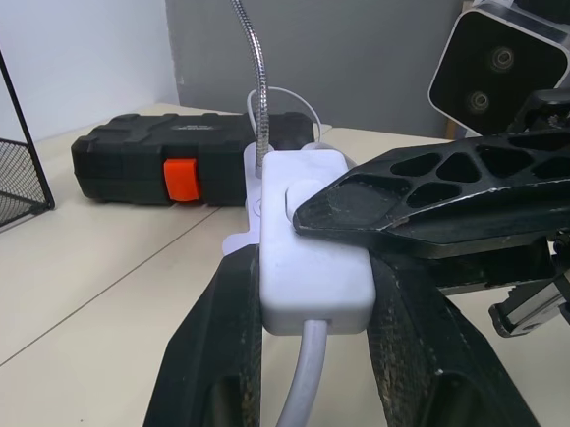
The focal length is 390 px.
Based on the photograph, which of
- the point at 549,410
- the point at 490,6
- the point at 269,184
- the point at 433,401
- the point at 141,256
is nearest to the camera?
the point at 433,401

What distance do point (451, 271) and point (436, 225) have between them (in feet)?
0.112

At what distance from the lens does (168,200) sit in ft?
1.276

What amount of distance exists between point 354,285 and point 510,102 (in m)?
0.103

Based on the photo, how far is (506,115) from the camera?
139 millimetres

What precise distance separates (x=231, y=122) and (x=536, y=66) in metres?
0.338

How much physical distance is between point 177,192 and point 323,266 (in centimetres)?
32.1

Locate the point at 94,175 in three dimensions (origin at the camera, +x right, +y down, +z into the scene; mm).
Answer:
(-192, -39, 386)

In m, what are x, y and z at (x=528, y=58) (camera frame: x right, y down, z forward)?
(0.081, -0.052, 0.129)

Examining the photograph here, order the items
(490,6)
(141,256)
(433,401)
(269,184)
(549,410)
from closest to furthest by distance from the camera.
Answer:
(433,401) → (269,184) → (490,6) → (549,410) → (141,256)

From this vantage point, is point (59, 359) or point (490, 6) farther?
point (59, 359)

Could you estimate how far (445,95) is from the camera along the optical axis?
14.9 cm

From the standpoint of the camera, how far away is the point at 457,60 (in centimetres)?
14.3

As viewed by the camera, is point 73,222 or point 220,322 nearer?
point 220,322

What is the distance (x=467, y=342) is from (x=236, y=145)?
32.0 cm

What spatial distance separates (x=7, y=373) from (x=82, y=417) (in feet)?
0.207

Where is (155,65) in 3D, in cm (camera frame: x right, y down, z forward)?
(-27.6, -31.7, 82.1)

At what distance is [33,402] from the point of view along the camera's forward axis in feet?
0.660

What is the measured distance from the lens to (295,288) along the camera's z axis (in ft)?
0.258

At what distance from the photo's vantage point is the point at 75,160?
0.387 metres

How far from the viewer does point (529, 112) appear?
11.4cm

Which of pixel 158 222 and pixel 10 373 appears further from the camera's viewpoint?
pixel 158 222

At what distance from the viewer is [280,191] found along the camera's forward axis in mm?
97
